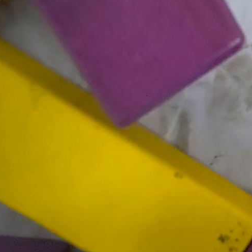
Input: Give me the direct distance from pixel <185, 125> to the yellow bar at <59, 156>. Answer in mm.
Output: 29
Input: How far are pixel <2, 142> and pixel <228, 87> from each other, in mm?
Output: 51
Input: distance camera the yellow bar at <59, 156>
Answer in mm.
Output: 86
